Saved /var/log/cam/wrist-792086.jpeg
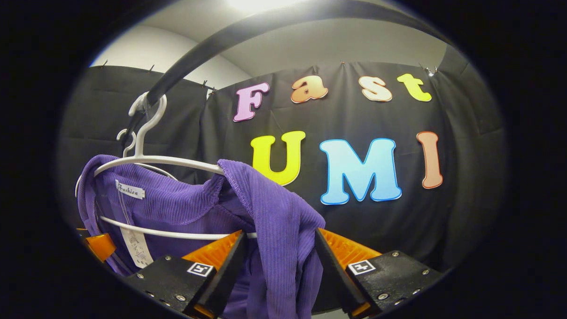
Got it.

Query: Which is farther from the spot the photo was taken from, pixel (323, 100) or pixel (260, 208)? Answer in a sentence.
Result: It would be pixel (323, 100).
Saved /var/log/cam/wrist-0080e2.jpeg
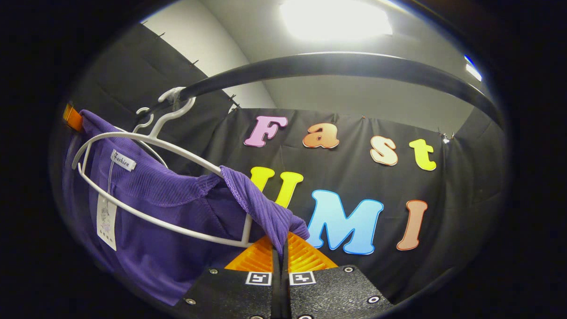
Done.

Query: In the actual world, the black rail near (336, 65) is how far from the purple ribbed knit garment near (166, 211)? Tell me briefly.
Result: About 0.217 m apart.
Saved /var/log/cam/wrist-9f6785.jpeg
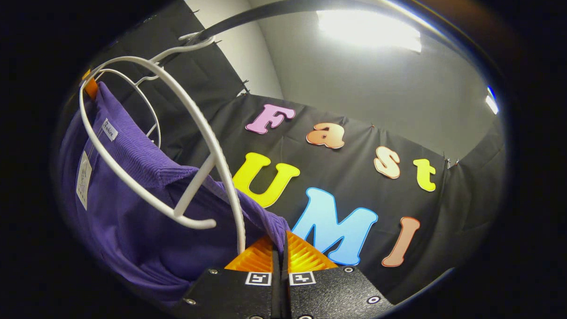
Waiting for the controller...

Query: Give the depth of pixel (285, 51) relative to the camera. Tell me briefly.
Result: Close to 1.831 m.
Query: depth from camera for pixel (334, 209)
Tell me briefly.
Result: Looks like 0.571 m.
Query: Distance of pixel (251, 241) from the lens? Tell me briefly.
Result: Estimated at 0.127 m.
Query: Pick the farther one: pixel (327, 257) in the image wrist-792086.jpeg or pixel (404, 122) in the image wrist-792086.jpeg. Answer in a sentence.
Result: Pixel (404, 122) in the image wrist-792086.jpeg is the more distant one.
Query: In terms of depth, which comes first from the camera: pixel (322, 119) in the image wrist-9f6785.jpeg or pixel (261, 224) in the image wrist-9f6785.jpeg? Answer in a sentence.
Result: Pixel (261, 224) in the image wrist-9f6785.jpeg is in front.
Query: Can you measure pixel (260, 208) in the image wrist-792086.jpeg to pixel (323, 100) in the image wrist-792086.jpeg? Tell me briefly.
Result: ~0.793 m
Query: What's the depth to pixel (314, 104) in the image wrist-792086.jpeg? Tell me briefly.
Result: About 0.776 m.
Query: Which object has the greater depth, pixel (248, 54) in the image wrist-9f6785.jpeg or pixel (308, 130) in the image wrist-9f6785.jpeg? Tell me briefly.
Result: Probably pixel (248, 54) in the image wrist-9f6785.jpeg.
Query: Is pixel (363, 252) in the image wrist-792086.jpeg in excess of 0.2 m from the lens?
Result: no
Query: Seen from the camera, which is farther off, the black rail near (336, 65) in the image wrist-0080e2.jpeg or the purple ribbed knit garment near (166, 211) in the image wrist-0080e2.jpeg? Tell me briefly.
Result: Probably the purple ribbed knit garment.
